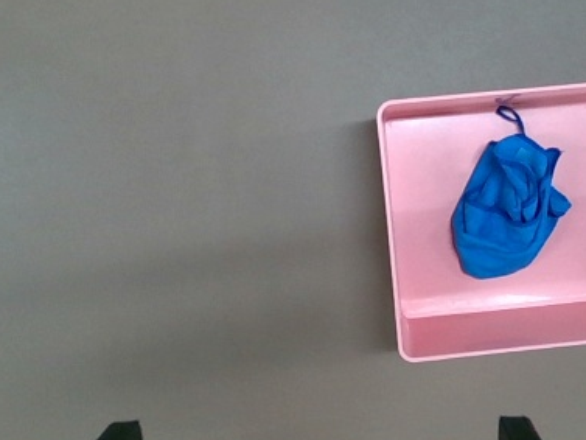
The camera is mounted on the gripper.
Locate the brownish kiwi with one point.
There isn't a brownish kiwi in this view.
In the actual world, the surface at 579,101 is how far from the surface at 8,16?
about 60.0 centimetres
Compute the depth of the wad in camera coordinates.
about 58.1 centimetres
